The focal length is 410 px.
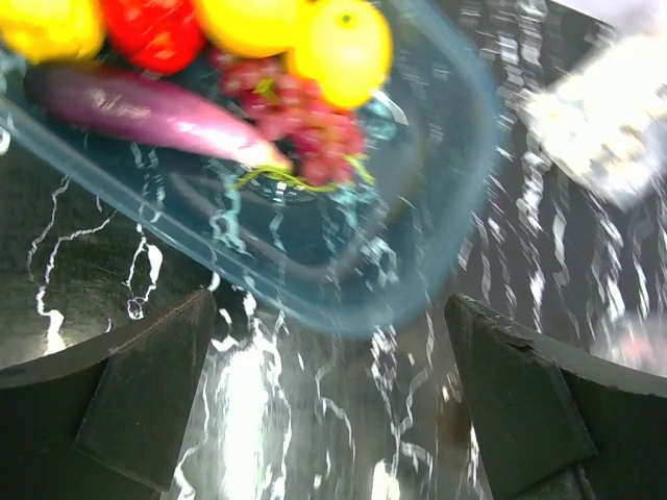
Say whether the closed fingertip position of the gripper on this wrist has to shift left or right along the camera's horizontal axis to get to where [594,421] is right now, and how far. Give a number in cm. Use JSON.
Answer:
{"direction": "right", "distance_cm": 4.4}

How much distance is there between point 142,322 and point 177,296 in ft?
0.634

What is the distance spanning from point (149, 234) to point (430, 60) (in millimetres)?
274

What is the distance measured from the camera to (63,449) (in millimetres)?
69

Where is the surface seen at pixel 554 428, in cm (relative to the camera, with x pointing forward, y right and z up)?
(7.7, 4.2, -3.4)

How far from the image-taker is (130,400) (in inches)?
3.57

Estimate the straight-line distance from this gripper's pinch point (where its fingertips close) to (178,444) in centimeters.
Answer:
6.5

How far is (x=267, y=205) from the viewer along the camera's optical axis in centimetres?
32.3

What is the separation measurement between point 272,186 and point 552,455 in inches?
11.01

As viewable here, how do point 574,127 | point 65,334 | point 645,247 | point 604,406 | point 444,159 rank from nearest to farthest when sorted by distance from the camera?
point 604,406 → point 65,334 → point 444,159 → point 574,127 → point 645,247

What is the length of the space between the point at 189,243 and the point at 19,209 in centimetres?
10.6

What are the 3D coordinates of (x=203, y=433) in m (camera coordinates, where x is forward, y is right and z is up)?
(0.289, -0.094, -0.129)

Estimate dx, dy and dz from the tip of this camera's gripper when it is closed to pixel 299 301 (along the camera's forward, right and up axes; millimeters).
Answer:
(176, -26, -19)

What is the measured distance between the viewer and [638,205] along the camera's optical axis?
19.81 inches

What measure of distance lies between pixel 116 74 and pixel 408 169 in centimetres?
24.3

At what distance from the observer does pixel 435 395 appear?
1.198 ft

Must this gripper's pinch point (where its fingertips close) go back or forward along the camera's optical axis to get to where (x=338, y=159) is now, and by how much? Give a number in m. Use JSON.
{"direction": "forward", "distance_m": 0.147}

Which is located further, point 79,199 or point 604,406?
point 79,199

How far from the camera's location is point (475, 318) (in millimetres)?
121

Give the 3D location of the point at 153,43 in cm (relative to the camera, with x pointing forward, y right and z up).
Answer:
(25.8, -11.6, 13.5)

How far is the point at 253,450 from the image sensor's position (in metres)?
0.301

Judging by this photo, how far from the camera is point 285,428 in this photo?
31.1cm

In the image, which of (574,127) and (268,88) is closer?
(268,88)

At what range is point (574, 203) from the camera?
0.459m

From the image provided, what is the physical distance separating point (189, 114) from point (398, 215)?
0.635 feet

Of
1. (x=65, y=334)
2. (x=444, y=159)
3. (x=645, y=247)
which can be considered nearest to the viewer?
(x=65, y=334)

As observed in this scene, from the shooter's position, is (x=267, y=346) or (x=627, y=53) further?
(x=627, y=53)
